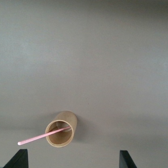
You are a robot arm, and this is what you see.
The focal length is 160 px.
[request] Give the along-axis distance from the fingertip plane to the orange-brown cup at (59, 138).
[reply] 31.4 cm along the approach axis.
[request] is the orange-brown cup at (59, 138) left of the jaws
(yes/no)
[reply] Yes
